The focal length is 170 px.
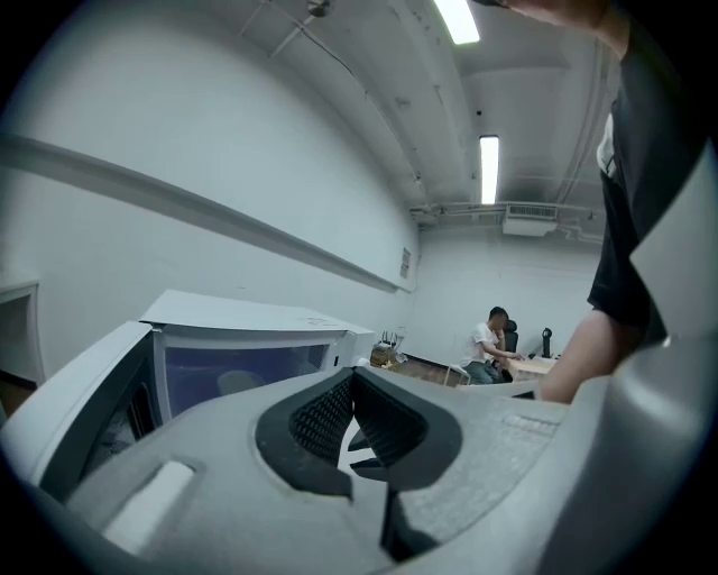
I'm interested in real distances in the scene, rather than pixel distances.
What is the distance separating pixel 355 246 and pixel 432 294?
2319mm

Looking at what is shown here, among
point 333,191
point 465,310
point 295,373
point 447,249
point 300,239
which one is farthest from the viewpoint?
point 447,249

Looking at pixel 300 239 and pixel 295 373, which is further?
pixel 300 239

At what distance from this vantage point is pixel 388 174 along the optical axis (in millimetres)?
2367

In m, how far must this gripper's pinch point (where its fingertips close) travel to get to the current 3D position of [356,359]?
0.28

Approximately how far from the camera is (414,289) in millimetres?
3665

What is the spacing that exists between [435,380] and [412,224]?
2.97m

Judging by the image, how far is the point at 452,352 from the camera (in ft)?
9.73

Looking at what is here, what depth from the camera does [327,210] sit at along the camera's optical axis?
152.4 cm

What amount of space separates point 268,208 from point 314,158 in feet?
2.28

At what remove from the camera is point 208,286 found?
930mm

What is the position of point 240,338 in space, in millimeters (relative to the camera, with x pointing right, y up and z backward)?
(-159, -72, -201)

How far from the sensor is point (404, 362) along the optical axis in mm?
3232

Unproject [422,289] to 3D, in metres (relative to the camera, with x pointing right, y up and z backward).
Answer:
(1.439, -0.067, -3.576)

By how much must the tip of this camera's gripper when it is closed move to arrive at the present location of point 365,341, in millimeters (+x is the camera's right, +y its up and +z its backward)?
(11, -75, -268)

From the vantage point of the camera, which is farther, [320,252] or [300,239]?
[320,252]

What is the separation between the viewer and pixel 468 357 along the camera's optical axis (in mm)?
1769

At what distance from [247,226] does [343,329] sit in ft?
3.96

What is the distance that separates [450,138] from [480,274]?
2469mm

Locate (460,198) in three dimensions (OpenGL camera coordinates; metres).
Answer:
(1.935, 1.642, -2.669)

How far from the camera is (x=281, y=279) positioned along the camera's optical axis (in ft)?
4.54

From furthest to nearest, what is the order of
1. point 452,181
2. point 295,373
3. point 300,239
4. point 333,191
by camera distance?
1. point 452,181
2. point 333,191
3. point 300,239
4. point 295,373

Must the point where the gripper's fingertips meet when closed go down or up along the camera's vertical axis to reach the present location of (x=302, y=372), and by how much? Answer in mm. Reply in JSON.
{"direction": "down", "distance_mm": 153}

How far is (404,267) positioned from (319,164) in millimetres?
2303

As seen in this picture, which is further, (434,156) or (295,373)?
(434,156)

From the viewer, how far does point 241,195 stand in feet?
3.00

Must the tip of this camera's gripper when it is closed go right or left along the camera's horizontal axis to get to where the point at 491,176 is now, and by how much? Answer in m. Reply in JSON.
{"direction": "right", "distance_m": 1.629}
